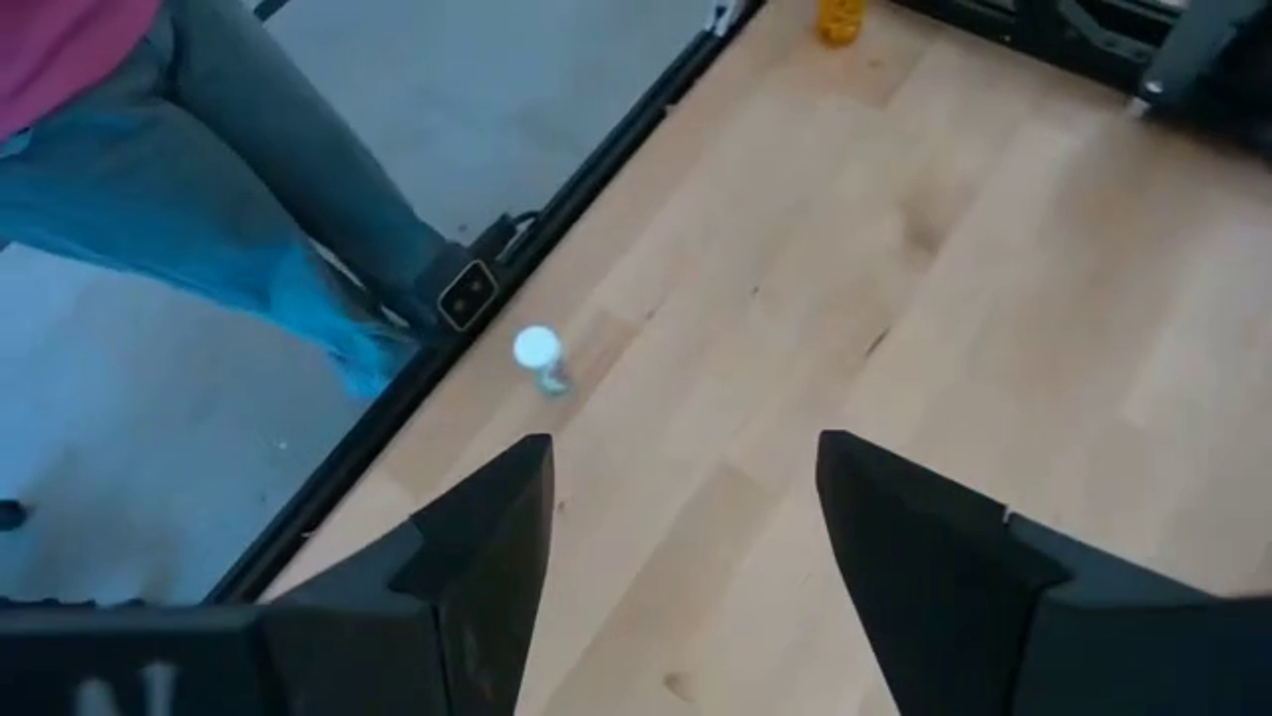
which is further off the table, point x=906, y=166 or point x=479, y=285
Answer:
point x=479, y=285
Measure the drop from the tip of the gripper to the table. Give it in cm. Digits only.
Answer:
30.4
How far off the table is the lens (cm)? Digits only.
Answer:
41.2
